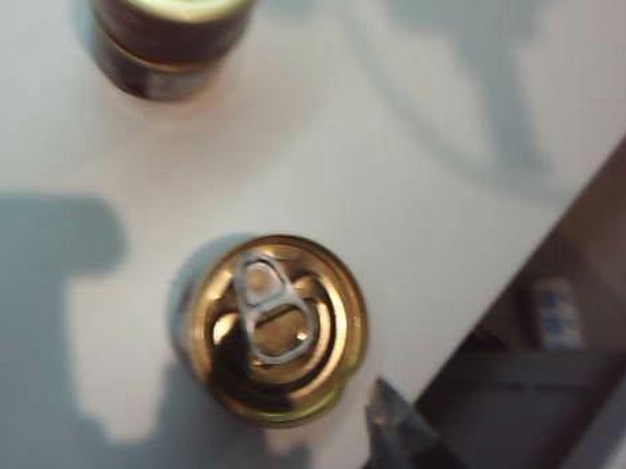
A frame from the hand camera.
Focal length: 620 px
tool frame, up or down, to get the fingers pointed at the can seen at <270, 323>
down
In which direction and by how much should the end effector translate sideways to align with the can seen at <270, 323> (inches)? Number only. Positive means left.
-0.8
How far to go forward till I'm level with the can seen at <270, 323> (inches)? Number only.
2.7
